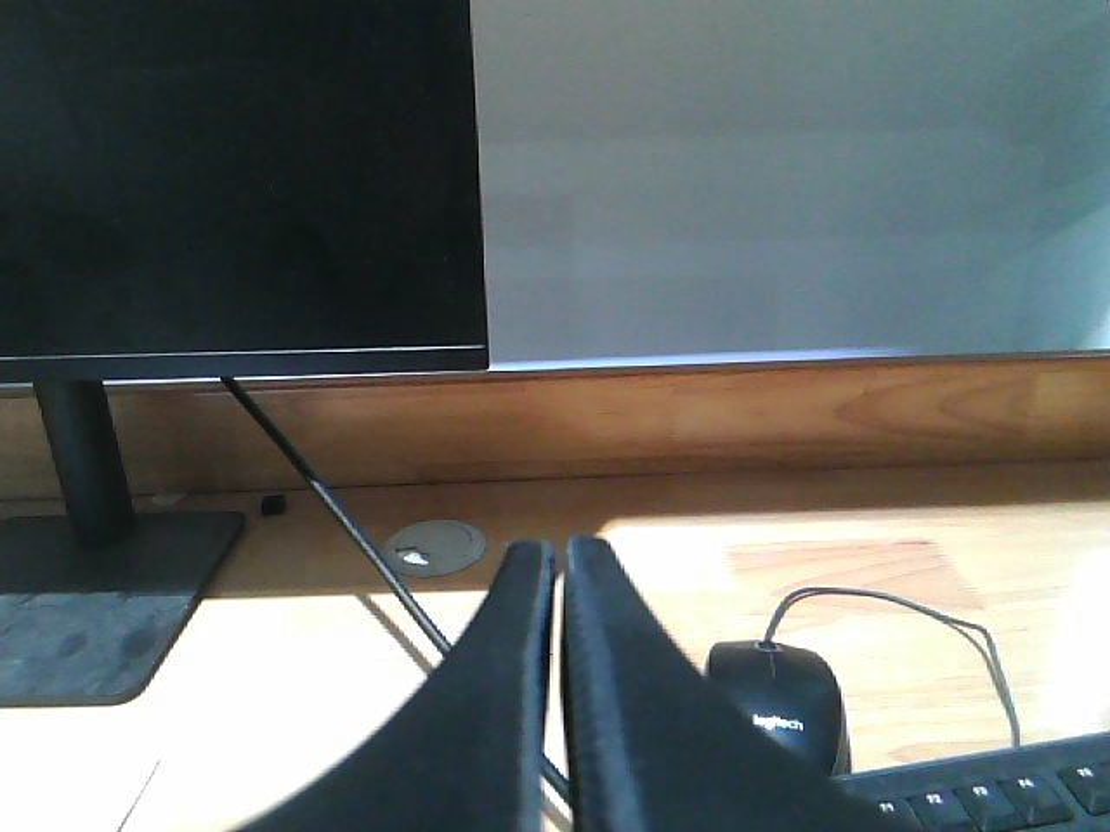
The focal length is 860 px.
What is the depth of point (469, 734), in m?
0.065
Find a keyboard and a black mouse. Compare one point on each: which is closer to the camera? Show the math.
Keyboard: at (1050, 787), depth ~ 30.9 cm
Black mouse: at (784, 685), depth ~ 39.6 cm
Compare the depths: 30.9 < 39.6
Answer: keyboard
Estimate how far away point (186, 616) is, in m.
0.504
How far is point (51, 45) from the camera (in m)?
0.377
